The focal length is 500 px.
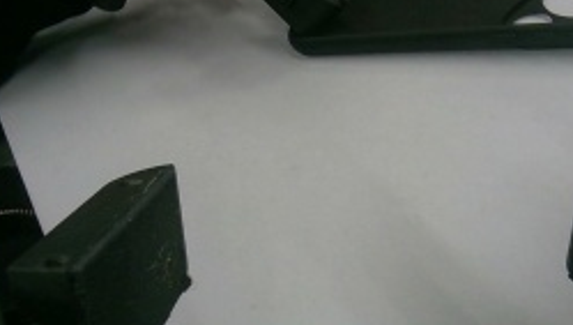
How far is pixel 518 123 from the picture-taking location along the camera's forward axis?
0.604ft

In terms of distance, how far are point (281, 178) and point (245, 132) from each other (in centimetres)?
3.7

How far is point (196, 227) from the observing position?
20.9cm

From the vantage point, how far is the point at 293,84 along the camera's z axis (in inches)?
9.62

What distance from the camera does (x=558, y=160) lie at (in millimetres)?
168

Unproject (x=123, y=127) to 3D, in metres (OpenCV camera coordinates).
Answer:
(-0.083, -0.017, 0.270)

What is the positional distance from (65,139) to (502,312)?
236 millimetres

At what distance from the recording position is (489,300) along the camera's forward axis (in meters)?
0.146

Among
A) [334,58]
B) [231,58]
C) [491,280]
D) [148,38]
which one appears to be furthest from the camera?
[148,38]

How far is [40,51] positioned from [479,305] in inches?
12.87

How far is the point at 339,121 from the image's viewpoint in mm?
218

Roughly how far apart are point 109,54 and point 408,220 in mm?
226

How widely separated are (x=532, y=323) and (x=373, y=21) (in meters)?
0.163

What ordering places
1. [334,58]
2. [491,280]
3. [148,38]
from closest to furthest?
[491,280], [334,58], [148,38]

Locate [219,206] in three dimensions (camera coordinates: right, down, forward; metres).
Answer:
(-0.027, 0.018, 0.211)

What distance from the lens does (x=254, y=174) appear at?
21.7 cm

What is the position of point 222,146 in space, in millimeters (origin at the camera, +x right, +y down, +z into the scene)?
(-29, -7, 234)

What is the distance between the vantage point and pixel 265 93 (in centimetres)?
24.7

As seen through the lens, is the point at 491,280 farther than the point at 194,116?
No

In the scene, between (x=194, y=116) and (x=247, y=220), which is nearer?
(x=247, y=220)

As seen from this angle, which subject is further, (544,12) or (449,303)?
(544,12)

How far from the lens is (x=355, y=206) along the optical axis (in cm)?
18.7

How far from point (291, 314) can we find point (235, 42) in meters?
0.166
